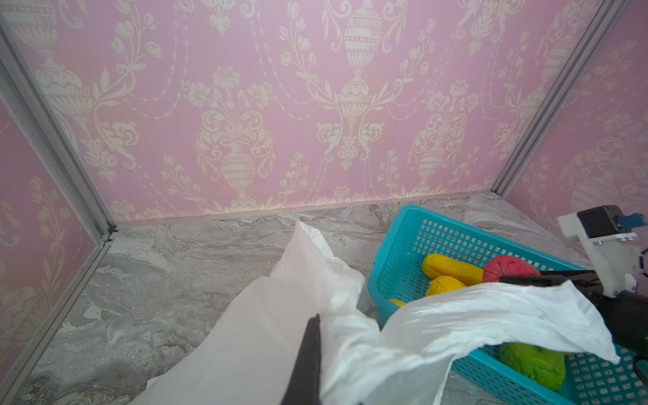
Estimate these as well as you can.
Say whether the spot at pixel column 130, row 262 is located less than 28cm from the camera that shot this. Return JSON.
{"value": false}
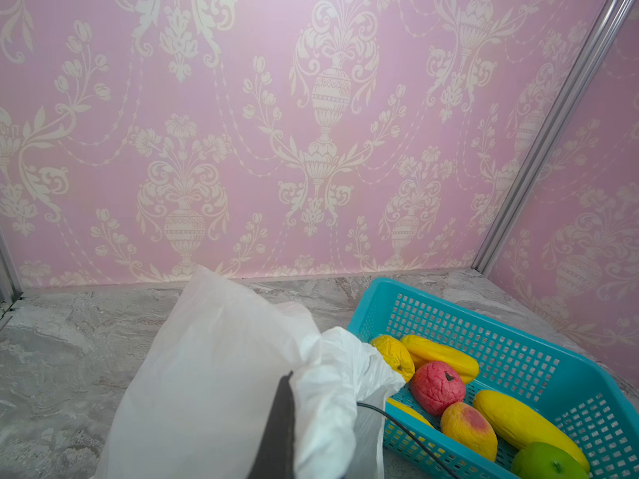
Say whether the spot at pixel column 495, row 293 is located less than 100cm from the camera that shot this. Return JSON.
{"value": true}
